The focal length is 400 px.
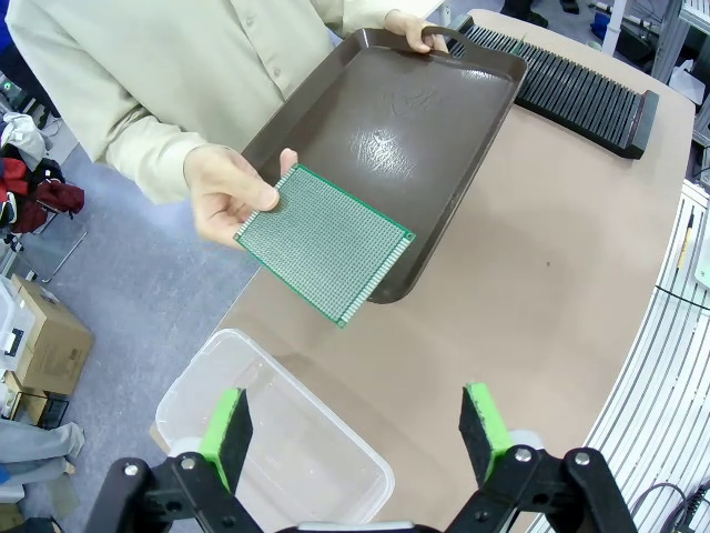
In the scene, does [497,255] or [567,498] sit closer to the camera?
[567,498]

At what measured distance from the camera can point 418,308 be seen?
60.0cm

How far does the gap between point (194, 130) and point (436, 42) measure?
37.5cm

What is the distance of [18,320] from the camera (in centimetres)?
136.0

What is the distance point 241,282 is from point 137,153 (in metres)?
1.239

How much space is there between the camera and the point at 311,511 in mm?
525

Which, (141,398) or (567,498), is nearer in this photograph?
(567,498)

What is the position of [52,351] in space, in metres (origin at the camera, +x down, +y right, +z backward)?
(0.369, -1.412, -1.466)

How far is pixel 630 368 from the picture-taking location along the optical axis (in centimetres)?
60.8

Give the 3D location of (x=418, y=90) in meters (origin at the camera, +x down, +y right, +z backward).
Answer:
(-0.249, 0.087, -0.508)

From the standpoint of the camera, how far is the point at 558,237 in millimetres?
589

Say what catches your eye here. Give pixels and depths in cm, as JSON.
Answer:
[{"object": "dark tray", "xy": [421, 133], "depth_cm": 48.0}]

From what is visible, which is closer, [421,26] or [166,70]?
[166,70]

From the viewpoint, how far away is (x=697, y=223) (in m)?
0.655

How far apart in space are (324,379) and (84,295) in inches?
74.38

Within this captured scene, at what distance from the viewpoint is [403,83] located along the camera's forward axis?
520 mm

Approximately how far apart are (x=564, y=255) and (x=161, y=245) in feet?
5.883

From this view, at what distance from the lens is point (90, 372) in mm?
1649
